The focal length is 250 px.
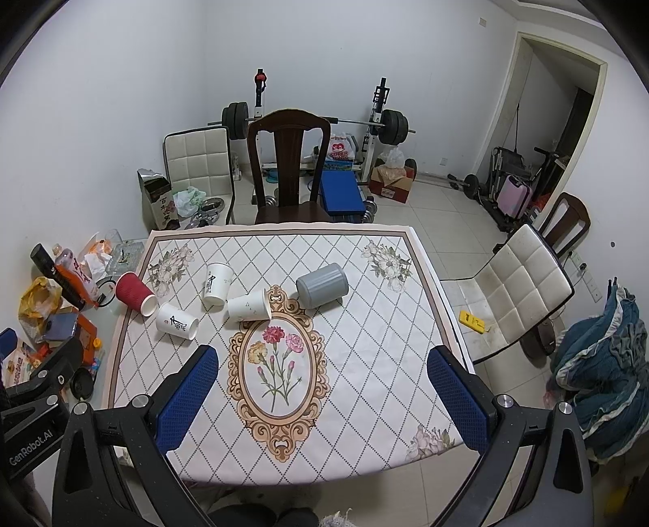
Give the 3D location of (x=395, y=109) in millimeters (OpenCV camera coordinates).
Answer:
(699, -1585, 1922)

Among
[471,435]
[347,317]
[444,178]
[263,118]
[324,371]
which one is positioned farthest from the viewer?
[444,178]

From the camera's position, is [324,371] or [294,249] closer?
[324,371]

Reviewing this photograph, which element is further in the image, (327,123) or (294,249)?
(327,123)

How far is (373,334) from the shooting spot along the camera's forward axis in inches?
22.12

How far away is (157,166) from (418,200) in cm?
223.1

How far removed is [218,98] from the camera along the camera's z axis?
162.3cm

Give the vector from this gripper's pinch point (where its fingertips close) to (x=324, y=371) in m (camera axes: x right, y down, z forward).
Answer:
(0.003, 0.164, 0.368)

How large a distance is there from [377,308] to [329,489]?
0.886 m

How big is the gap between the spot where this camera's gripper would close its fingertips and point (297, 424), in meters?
0.389

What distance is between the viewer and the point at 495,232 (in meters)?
2.168

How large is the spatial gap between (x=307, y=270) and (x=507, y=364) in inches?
58.48

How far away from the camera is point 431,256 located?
178.9 cm

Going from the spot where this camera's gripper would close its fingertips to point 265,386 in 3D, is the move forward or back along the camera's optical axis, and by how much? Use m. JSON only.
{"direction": "forward", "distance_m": 0.334}

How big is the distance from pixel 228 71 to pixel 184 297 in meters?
2.018

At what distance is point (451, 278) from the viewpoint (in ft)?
5.480

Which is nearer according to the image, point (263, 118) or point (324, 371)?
point (324, 371)

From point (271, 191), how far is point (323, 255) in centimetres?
168.0

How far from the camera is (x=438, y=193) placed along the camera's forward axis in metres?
2.453

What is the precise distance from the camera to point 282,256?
0.683 meters

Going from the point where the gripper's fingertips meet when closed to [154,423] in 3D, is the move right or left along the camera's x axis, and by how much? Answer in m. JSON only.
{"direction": "left", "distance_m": 0.057}

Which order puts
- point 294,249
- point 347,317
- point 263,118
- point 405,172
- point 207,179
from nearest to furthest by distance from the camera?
1. point 347,317
2. point 294,249
3. point 263,118
4. point 207,179
5. point 405,172

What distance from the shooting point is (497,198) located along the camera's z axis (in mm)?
2277

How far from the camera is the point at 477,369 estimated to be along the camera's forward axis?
1197 mm

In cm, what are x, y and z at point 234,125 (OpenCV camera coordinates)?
(-65.1, -111.3, 152.8)

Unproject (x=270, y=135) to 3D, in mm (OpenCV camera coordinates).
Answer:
(-479, -1296, 2020)

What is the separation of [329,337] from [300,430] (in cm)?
21.7
